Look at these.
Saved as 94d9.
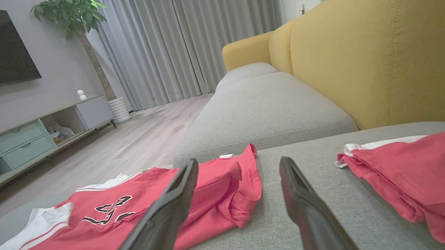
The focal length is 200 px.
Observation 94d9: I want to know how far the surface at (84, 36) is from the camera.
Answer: 2.99 m.
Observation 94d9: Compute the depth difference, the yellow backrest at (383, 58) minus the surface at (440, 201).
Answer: 0.31 m.
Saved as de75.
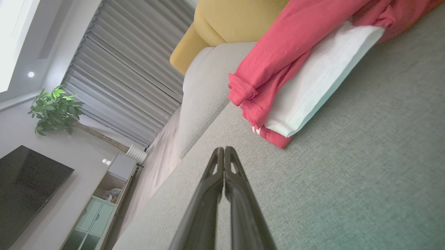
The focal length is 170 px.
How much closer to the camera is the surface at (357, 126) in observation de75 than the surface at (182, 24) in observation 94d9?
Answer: 3.30 m.
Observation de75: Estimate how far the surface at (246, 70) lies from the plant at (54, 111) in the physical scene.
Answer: 3.53 m.
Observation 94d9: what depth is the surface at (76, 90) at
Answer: 2.91 m.
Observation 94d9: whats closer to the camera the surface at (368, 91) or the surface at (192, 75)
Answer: The surface at (368, 91).
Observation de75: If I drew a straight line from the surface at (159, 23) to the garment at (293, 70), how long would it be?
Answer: 3.65 m.
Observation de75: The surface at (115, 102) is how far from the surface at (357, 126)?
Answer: 4.13 m.
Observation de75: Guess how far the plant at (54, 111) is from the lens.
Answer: 2.55 m.
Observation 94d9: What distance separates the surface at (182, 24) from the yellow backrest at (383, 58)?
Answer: 3.48 m.
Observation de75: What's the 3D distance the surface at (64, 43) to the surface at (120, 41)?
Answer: 0.96 m.
